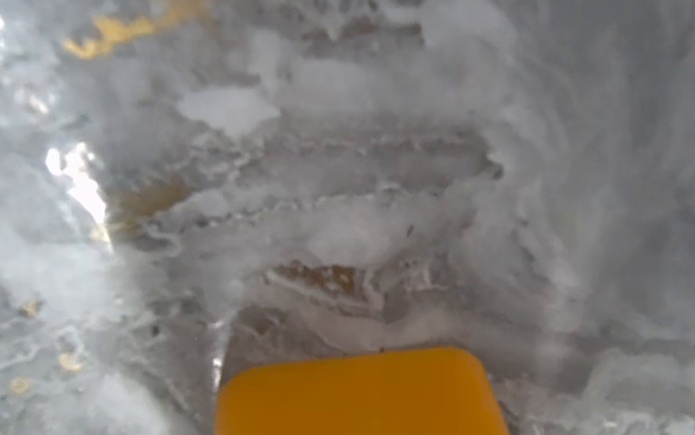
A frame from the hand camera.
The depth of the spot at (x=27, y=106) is 2.7 inches.
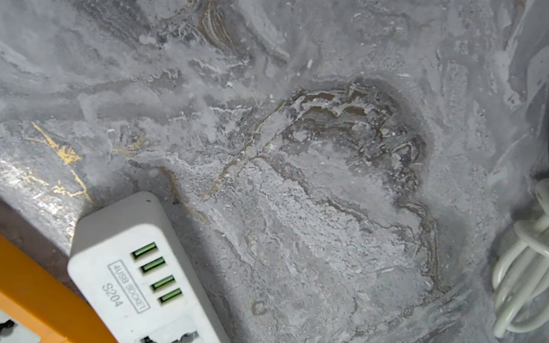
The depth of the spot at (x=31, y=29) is 5.3 inches.
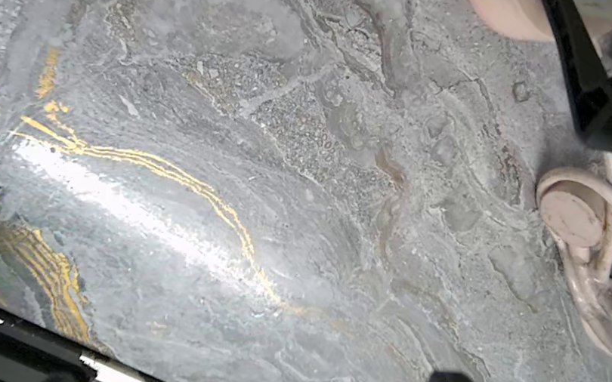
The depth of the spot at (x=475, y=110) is 11.9 inches.
